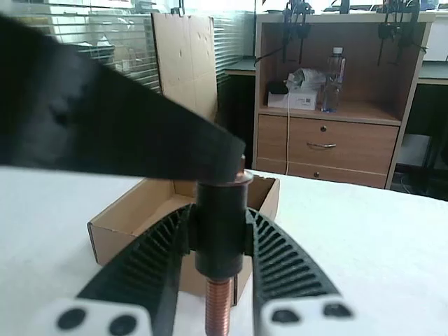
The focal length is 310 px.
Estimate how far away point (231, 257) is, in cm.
12.9
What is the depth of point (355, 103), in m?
1.746
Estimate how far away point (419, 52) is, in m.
1.386
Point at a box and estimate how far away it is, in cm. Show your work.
Location: (302, 98)
Edge pixels: (268, 96), (316, 99)
Size in the image = sqrt((316 - 268)^2 + (99 - 96)^2) = 48 px
Physical size: about 25.9 cm
Distance = focal length * physical size / size in the image = 310 * 25.9 / 48 = 167.3 cm
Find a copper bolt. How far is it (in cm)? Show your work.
Location: (218, 297)
Edge pixels: (205, 306), (229, 307)
Size in the image = sqrt((229 - 205)^2 + (307 - 306)^2) = 24 px
Physical size: about 1.1 cm
Distance = focal length * physical size / size in the image = 310 * 1.1 / 24 = 14.2 cm
